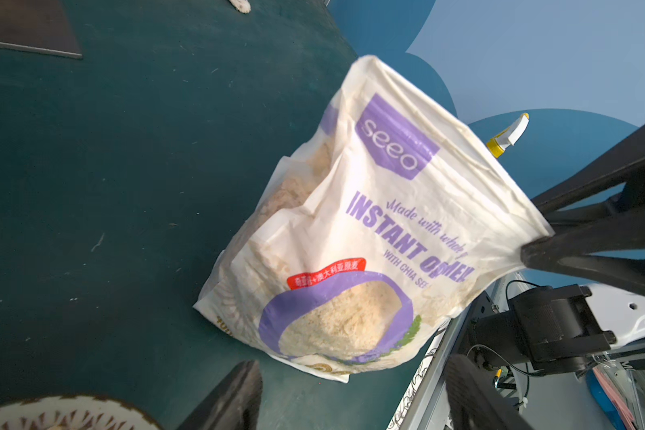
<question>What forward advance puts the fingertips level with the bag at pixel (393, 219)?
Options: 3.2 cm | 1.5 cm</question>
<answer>3.2 cm</answer>
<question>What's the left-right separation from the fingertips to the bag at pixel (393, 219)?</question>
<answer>right 1.5 cm</answer>
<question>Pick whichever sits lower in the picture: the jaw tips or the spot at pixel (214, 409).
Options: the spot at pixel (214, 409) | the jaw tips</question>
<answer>the spot at pixel (214, 409)</answer>
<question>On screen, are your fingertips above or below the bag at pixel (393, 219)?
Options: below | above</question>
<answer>below</answer>
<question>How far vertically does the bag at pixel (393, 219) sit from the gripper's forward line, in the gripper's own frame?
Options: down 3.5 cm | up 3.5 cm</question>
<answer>up 3.5 cm</answer>
